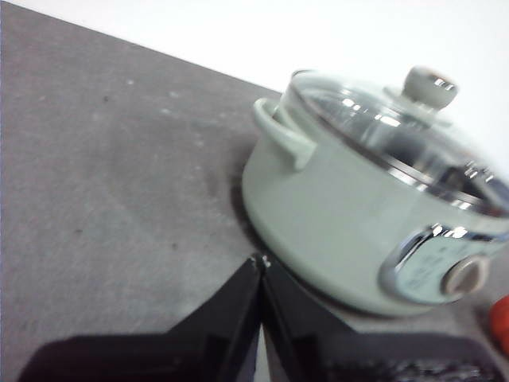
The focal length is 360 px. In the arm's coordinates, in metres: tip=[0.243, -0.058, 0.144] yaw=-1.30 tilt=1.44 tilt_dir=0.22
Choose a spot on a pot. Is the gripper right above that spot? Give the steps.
Pot: pixel (380, 208)
Where the gripper would land: below the picture
Gap right in the picture: about 0.099 m
Gap up in the picture: about 0.120 m
Picture right, in the arm's axes = (cos(yaw), sin(yaw)) = (cos(-1.30), sin(-1.30)) = (0.267, -0.964)
Picture up, in the arm's axes = (-sin(yaw), cos(yaw)) = (0.964, 0.267)
Move = gap right * picture right + gap up * picture up = 0.099 * (0.267, -0.964) + 0.120 * (0.964, 0.267) = (0.142, -0.063) m
Goal = tip + move = (0.243, -0.058) + (0.142, -0.063) = (0.385, -0.121) m
Length of the move = sqrt(0.142^2 + (-0.063)^2) = 0.155 m
Lined up (within 0.02 m)? 0.155 >= 0.02, so no
